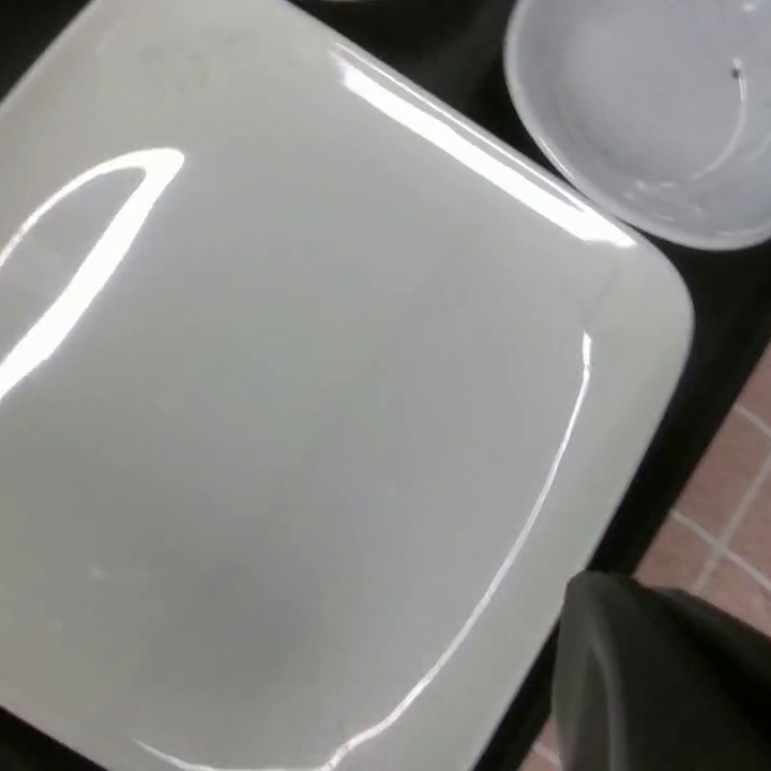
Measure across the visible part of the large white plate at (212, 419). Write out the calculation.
Real span ≈ 23.9 cm
Opposite edges: (30, 722), (439, 105)
Span in the image = √((439 − 30)² + (722 − 105)²) = 740 px
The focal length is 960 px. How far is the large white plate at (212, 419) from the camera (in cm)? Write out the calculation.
Depth = focal length × real span / span in the image = 960 × 23.9 / 740 = 31.0 cm
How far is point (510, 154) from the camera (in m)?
0.332
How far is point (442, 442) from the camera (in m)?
0.322
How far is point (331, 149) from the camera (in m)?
0.332
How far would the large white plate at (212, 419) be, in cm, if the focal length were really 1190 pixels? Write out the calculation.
Depth = focal length × real span / span in the image = 1190 × 23.9 / 740 = 38.4 cm
